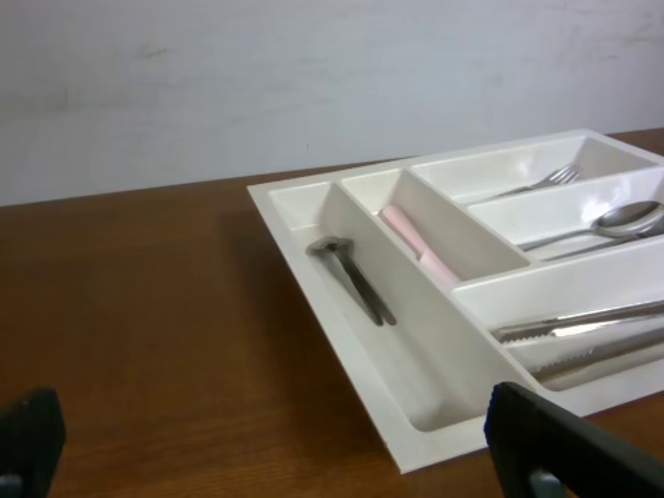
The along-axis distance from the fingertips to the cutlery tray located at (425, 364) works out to 7.0 inches.
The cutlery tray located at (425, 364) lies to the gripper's right.
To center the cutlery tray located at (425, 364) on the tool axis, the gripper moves 4.1 inches right and 5.5 inches down.
